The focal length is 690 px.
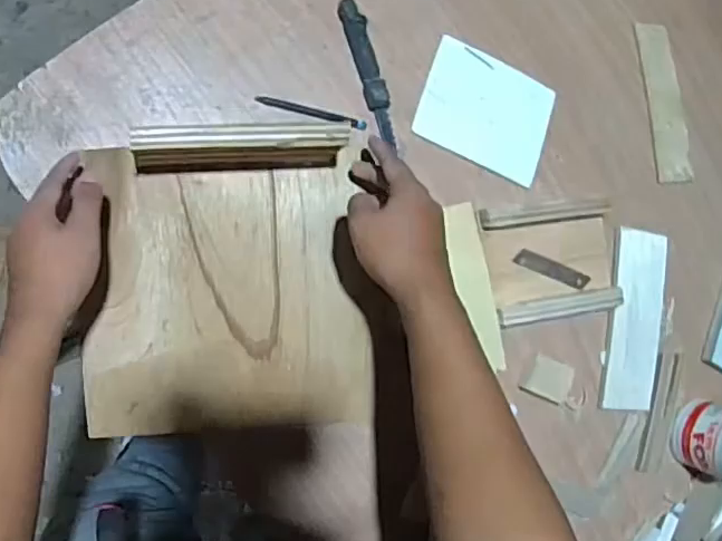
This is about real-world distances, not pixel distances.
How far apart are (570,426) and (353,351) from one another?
0.26m

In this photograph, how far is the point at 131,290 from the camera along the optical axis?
589 mm

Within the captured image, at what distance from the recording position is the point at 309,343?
628mm

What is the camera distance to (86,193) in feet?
1.58

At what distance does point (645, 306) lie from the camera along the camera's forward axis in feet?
2.38

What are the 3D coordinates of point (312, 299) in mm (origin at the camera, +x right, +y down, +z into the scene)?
(-45, 27, 630)

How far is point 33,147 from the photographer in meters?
0.57

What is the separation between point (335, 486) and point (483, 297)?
232mm

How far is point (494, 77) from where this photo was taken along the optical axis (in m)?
0.68

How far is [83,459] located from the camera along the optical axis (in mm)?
1277

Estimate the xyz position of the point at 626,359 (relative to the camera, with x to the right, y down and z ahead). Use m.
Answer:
(0.298, 0.088, 0.722)

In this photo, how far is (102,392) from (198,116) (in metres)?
0.27

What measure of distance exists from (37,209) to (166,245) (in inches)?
5.82

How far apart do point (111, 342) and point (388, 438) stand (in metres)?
0.28

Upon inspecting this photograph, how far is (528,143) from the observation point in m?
0.69

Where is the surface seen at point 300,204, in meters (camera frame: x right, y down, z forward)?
(-0.054, -0.061, 0.626)

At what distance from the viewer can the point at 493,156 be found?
676mm
